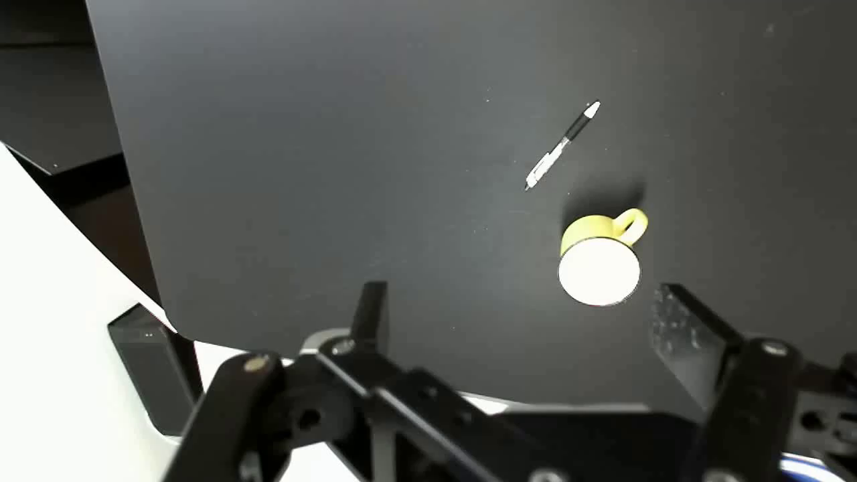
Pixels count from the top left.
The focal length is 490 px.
- Is the breadth of the cup smaller than 2 inches?
- no
- How far into the scene is the cup, counting from the camera? Roughly is fine.
- about 23 inches
- What's the camera's distance to the pen? Roughly is fine.
- about 24 inches
